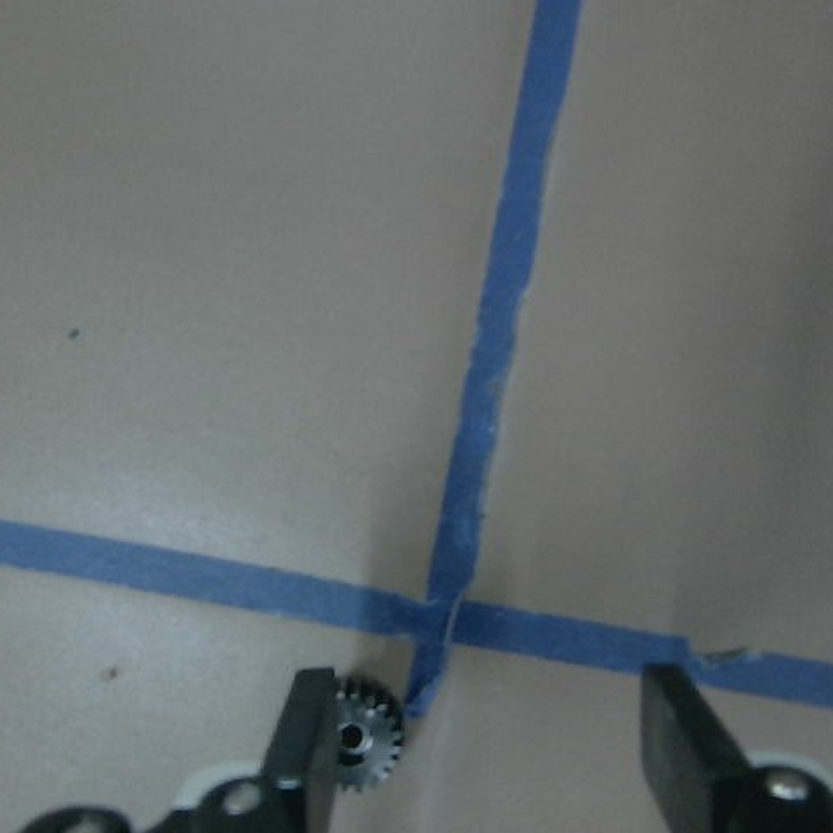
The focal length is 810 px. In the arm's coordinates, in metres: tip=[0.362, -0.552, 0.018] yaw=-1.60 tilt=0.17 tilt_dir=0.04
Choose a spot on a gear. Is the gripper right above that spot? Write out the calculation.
Gear: at (372, 721)
Going straight down, the gripper lands at: (481, 679)
Offset right in the image ≈ -0.024 m
Offset up in the image ≈ -0.008 m
Image right, in the arm's axes = (cos(yaw), sin(yaw)) = (cos(-1.60), sin(-1.60)) = (-0.029, -1.000)
Image up, in the arm's axes = (-sin(yaw), cos(yaw)) = (1.000, -0.029)
Move = offset right × image right + offset up × image up = -0.024 × (-0.029, -1.000) + (-0.008) × (1.000, -0.029) = (-0.007, 0.024) m
New position = tip + move = (0.362, -0.552) + (-0.007, 0.024) = (0.355, -0.528) m
Distance to move = √((-0.007)² + 0.024²) = 0.025 m
Lined up (within 0.02 m)? 0.025 ≥ 0.02, so no
